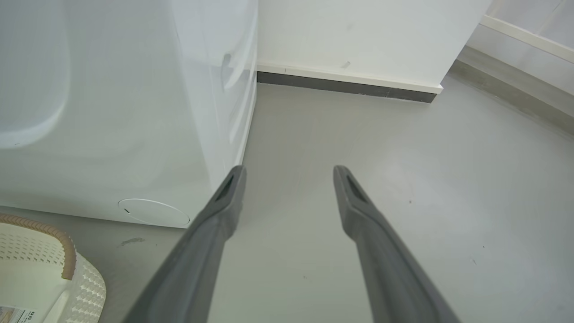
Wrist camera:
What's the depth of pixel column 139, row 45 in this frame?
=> 15.8 centimeters.
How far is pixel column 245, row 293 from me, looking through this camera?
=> 39.3 centimeters.
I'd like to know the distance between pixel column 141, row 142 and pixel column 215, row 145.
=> 8.5 centimeters.
